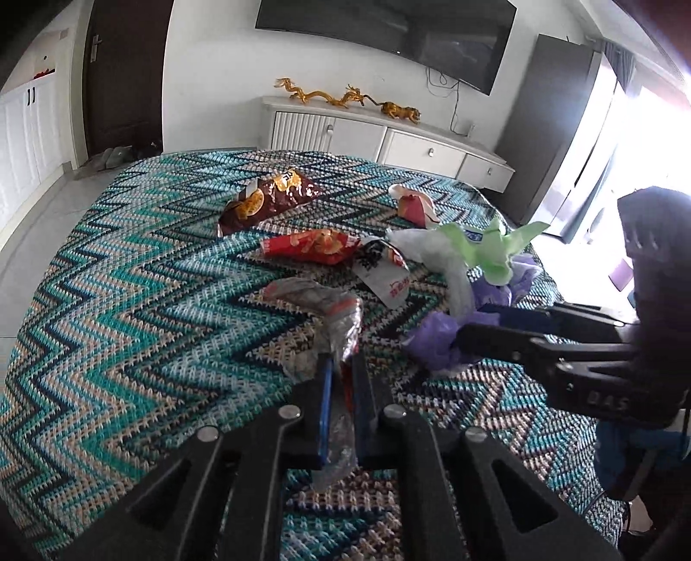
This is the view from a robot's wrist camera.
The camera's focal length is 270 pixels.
<question>Say how far the blanket at (x=130, y=276) is from the surface at (x=205, y=193). Tell me briefly.</question>
<answer>approx 116 mm</answer>
<question>Distance between the surface at (x=332, y=89) and the surface at (x=366, y=398) please
Tell me briefly.</question>
<answer>~1494 mm</answer>
<question>Estimate how far from the lens the surface at (x=472, y=292) is. Tell me briefly.</question>
<answer>Approximately 184 mm.</answer>
<question>which is nearer, the surface at (x=448, y=296) or the blanket at (x=130, y=276)
Tell me briefly.</question>
<answer>the blanket at (x=130, y=276)</answer>
<question>Which of the surface at (x=205, y=193) and the surface at (x=366, y=398) is at the front, depth-wise? Answer in a sentence.</question>
<answer>The surface at (x=366, y=398) is in front.</answer>
<question>Could you estimate how far the surface at (x=159, y=102) is from the camera? Answer in a sentence.</question>
<answer>I'd say 847 mm.</answer>
<question>what depth is the surface at (x=332, y=89) at
Answer in a sentence.</question>
<answer>That's 1102 mm.</answer>
